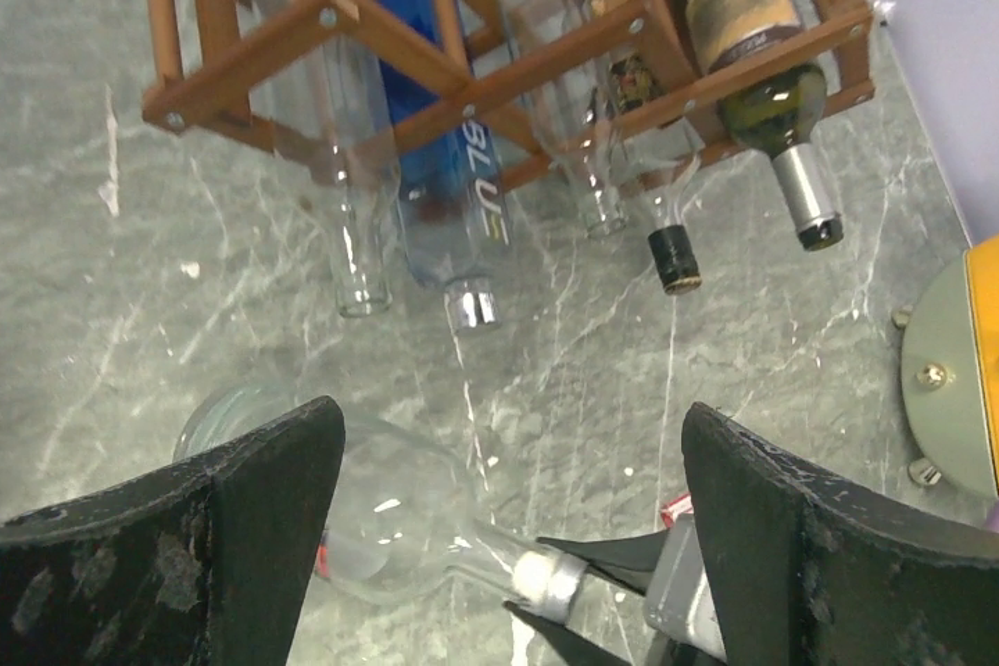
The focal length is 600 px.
### To tow the bottle near [772, 114] further from the centre of the photo, which side of it should the rope be tied to, left or right?
Right.

### Which side of centre, right or left, is the only one the part of the wine rack near [196, 97] is absent from?
Right.

### If the label near [734, 27] were pushed sideways toward the image's middle, would it go right or left?
Left.

